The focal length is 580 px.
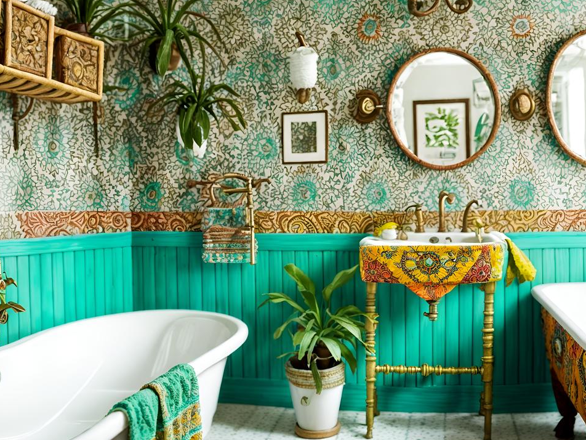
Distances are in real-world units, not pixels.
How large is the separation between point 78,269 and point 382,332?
1.76 m

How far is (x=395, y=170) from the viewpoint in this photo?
3353 millimetres

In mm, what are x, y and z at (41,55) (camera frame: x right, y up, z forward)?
(-1065, 696, 2496)

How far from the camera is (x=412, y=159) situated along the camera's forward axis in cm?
332

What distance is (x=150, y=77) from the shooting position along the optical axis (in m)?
3.59

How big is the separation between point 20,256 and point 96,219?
0.61m

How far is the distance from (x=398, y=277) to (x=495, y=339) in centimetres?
91

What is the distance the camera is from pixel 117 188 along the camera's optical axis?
3.58 metres

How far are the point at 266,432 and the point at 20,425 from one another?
4.01ft

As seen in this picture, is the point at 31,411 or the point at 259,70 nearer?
the point at 31,411

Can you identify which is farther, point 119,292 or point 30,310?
point 119,292

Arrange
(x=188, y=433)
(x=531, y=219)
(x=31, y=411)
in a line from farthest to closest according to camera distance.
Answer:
(x=531, y=219) → (x=31, y=411) → (x=188, y=433)

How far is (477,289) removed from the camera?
3.30 meters

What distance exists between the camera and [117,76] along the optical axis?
356 centimetres

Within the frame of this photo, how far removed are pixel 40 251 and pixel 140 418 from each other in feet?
4.94

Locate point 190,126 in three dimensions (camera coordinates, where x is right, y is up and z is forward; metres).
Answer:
(-0.57, 0.52, 3.26)

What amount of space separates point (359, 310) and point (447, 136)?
1.11 metres

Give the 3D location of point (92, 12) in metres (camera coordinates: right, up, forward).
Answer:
(-1.03, 1.07, 3.02)

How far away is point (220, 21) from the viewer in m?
3.52

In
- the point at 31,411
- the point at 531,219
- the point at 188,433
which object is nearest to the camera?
the point at 188,433

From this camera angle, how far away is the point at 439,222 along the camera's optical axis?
3.27m

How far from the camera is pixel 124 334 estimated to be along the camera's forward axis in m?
3.08
